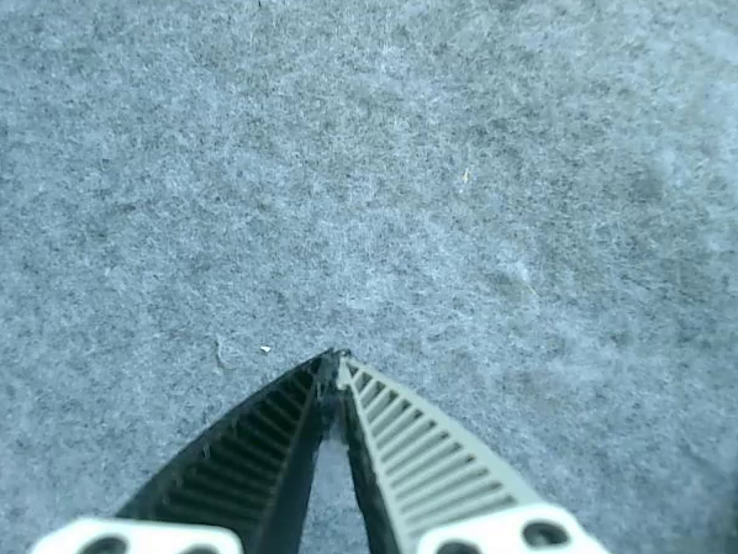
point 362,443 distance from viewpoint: 104 mm
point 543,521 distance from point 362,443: 37 mm
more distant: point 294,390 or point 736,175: point 736,175
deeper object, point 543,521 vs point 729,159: point 729,159
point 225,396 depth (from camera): 168 mm
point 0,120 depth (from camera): 179 mm
